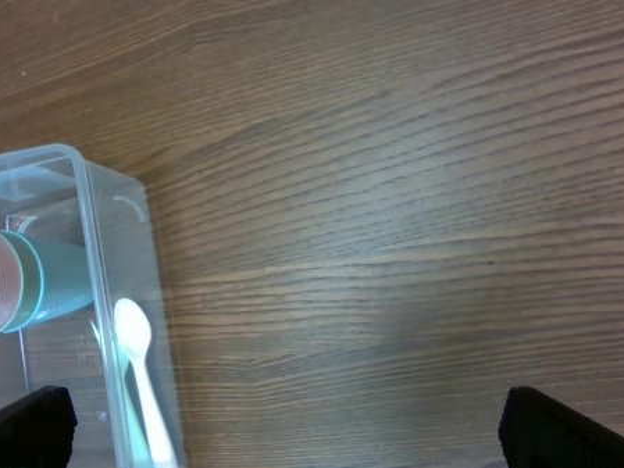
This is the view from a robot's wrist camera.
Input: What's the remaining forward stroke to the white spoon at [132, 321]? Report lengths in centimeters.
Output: 27 cm.
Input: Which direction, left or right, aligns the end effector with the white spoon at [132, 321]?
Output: Left.
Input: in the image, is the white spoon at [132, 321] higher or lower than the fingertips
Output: Higher.
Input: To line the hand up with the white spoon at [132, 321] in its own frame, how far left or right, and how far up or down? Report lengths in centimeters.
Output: 13 cm to the left, then 16 cm down.
